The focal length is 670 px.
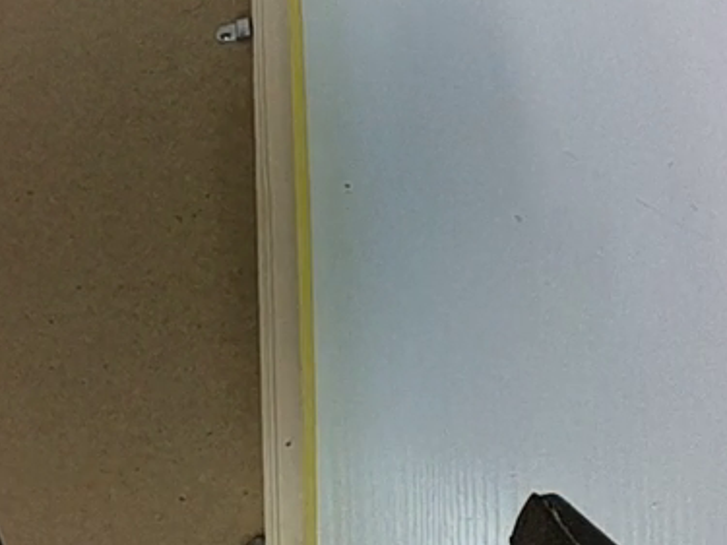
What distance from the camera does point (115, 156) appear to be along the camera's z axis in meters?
0.27

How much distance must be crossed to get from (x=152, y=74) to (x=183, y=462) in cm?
16.6

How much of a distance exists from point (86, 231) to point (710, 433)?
10.66 inches

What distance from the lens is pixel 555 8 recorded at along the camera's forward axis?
9.74 inches

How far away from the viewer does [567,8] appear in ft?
0.81

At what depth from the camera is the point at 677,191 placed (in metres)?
0.24

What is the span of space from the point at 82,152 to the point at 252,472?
157 mm

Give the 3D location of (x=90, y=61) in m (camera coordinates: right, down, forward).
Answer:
(-0.123, -0.096, 0.274)

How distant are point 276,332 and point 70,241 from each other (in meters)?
0.10

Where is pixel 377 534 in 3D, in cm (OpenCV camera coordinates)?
(0.8, 10.4, 25.2)

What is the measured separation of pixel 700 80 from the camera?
9.35 inches

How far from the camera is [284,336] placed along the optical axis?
0.25 m

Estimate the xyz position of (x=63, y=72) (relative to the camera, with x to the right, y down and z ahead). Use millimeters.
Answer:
(-138, -92, 276)

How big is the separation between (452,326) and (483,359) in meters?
0.02

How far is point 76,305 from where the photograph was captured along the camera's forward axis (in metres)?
0.27

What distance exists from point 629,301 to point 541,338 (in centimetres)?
3.6

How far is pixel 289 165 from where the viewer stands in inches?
10.04

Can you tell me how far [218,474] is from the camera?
0.845 ft
